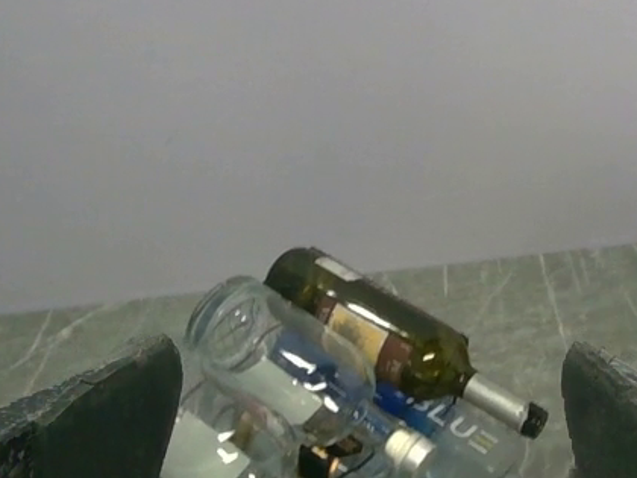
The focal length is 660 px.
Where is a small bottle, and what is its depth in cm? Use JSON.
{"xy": [267, 349], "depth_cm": 55.2}
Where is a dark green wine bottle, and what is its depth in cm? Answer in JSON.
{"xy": [414, 346], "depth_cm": 57.4}
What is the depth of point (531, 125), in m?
0.83
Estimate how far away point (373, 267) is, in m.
0.91
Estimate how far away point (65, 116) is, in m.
0.66
